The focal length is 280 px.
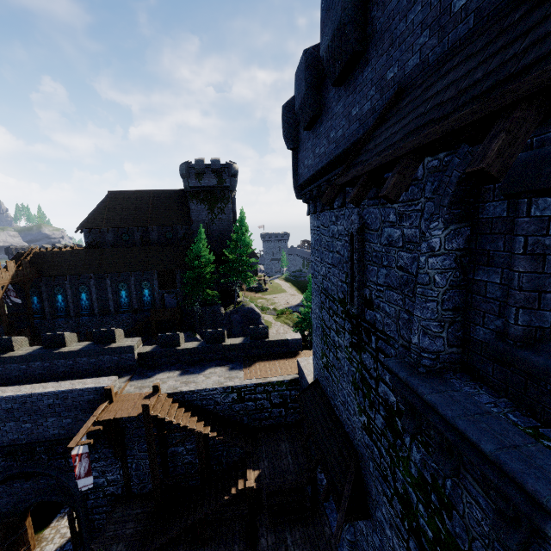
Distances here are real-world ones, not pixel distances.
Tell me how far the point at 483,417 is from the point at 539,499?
3.41 ft

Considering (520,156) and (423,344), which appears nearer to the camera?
(520,156)

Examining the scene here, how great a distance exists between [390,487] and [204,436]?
1189 centimetres

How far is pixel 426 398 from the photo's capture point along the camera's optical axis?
3.96 m

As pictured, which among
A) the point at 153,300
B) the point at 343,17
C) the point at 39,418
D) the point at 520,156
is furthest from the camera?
the point at 153,300

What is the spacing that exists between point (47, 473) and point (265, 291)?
65864 millimetres

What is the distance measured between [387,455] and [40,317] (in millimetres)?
45352

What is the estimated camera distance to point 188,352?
18.4 meters

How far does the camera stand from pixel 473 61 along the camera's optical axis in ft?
9.00

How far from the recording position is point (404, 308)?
5.43 meters

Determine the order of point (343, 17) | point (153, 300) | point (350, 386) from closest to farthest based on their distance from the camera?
point (343, 17), point (350, 386), point (153, 300)

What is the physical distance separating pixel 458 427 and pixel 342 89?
7315 mm

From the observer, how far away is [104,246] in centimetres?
3925

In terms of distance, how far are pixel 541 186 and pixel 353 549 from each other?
37.9 feet

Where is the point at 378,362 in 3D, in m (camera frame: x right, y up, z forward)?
(2.47, -2.08, 6.62)

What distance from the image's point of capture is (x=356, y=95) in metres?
6.02

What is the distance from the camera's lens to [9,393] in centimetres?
1368

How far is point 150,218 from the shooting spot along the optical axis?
39719mm

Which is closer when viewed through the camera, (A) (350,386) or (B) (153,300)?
(A) (350,386)

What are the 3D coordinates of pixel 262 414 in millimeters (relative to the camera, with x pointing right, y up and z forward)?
(-775, -8075, 16000)

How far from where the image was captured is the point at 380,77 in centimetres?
505

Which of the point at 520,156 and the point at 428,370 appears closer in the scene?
the point at 520,156

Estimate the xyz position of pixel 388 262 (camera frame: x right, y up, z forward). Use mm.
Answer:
(2422, 286, 5895)
